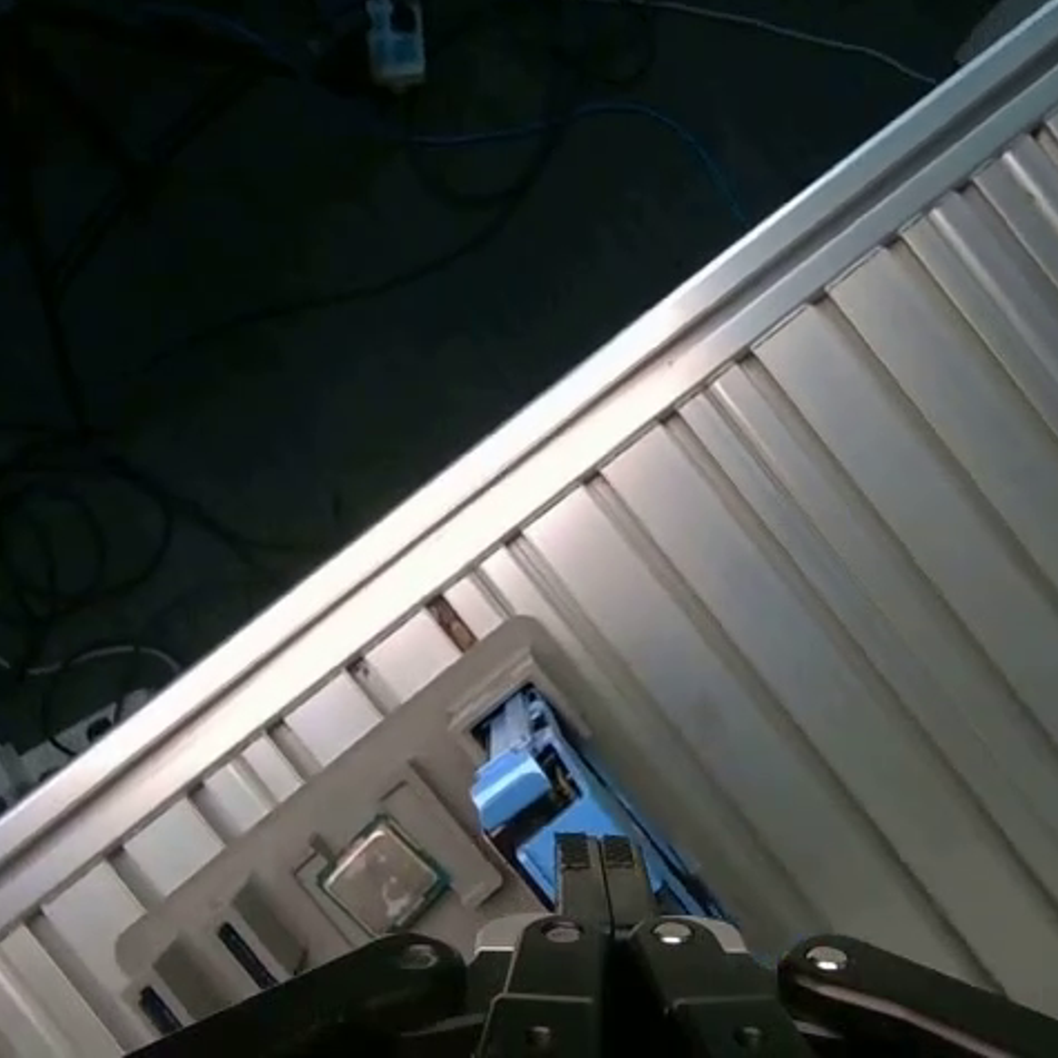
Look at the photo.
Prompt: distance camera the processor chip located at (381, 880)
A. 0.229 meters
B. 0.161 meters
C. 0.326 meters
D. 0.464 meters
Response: C. 0.326 meters

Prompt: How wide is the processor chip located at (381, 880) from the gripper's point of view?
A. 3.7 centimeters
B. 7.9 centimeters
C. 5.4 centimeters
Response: A. 3.7 centimeters

